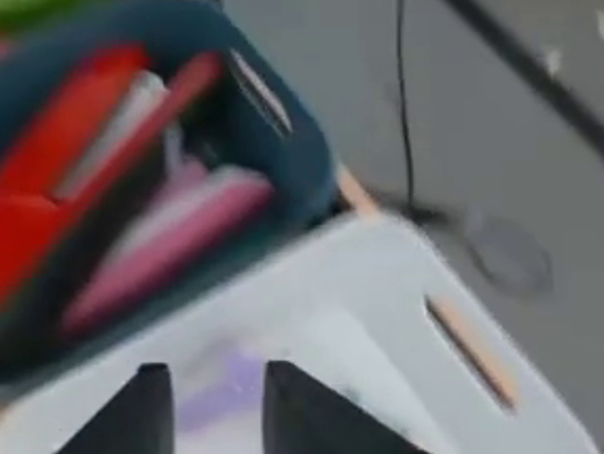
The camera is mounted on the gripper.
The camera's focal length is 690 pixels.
Please report the distance between the lens and the surface at 526,68. (Unit: metres) Answer: 1.63 meters, roughly.
Between the surface at 443,351 and the surface at 162,128, how far is it? (Unit: metres) Answer: Roughly 0.16 meters.
What's the straight distance from the surface at 516,5 over to the surface at 240,111? (Unit: metres) Answer: I get 1.51 meters.
Please tell me whether the surface at 516,5 or the surface at 490,257 is farther from the camera. Answer: The surface at 516,5, by depth.
What depth does the camera see the surface at 240,111 at? (Unit: metres) Answer: Maybe 0.35 meters.
At what distance from the camera does the surface at 443,351 appear? (Unit: metres) Answer: 0.31 meters from the camera.
